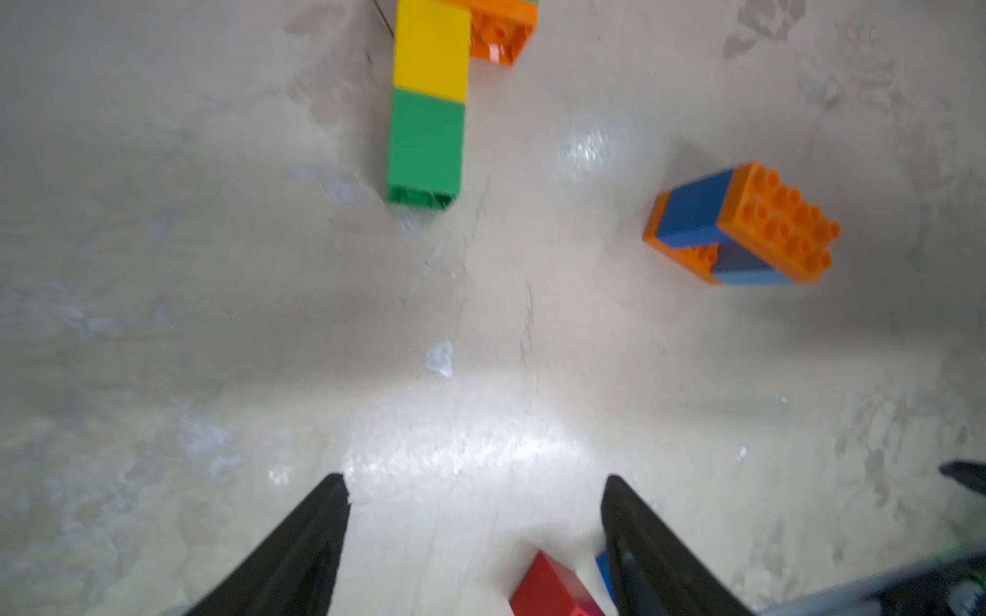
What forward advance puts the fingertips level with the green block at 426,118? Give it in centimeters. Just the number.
10.2

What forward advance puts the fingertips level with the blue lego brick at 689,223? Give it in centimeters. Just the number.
12.4

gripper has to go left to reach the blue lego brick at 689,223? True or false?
False

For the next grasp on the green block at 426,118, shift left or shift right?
left

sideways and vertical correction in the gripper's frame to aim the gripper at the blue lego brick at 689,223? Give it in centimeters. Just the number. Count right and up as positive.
11.7, 3.7

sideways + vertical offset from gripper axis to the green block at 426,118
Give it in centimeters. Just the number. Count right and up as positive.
-2.2, 8.6

